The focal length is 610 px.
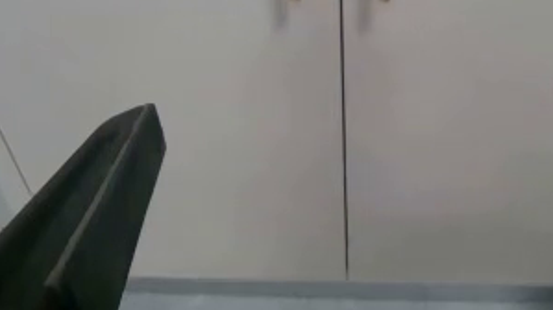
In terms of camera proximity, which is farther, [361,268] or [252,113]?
[361,268]

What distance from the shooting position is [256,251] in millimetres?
817

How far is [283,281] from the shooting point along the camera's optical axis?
925mm

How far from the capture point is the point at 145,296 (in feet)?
3.197

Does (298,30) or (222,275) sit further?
(222,275)

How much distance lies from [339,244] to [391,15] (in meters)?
0.342

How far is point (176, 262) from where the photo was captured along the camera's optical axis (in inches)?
33.34

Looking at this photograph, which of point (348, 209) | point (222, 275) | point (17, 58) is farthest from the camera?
point (222, 275)

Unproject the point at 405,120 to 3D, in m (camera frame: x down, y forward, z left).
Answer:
(-0.036, 0.641, -0.141)

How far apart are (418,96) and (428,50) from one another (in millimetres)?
57

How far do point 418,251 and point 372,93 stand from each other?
0.267 metres

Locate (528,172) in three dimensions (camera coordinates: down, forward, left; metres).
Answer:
(0.021, 0.670, -0.292)

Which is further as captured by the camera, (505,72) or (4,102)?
(4,102)

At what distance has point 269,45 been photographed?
1.974 feet

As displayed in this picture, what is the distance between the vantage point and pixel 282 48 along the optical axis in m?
0.601

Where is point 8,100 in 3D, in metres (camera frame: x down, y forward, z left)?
(-0.059, 0.690, 0.290)

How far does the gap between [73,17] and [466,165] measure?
0.446 meters

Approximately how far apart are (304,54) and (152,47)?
0.500 ft

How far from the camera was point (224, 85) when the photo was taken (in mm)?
641

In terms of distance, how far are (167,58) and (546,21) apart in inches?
14.77

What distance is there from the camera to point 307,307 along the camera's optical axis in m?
0.927

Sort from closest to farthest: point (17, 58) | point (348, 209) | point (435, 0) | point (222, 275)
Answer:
point (435, 0)
point (17, 58)
point (348, 209)
point (222, 275)

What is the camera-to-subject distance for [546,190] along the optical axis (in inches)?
26.94
